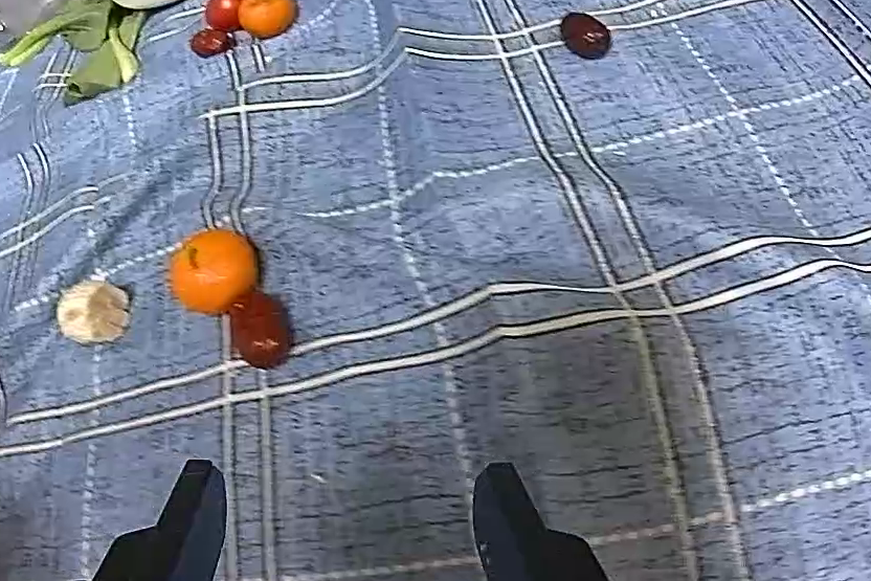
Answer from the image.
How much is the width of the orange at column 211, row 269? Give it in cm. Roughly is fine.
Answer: 4 cm
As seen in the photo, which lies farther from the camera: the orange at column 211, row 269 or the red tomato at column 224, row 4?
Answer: the red tomato
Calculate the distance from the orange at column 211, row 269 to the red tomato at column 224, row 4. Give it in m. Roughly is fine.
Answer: 0.20 m
